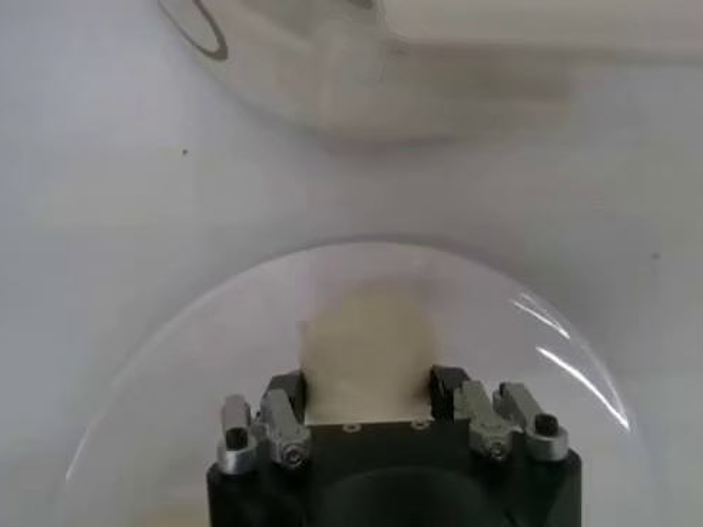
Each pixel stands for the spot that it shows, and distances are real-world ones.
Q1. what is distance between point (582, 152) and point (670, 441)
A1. 18.9cm

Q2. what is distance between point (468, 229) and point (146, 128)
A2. 19.4cm

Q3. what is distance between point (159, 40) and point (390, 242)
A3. 17.4cm

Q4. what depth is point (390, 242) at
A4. 27.6cm

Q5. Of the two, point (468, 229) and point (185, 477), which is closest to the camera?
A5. point (185, 477)

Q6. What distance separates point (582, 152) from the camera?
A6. 30.0cm

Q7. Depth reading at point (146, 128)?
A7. 26.1cm

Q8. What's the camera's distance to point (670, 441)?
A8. 29.2cm

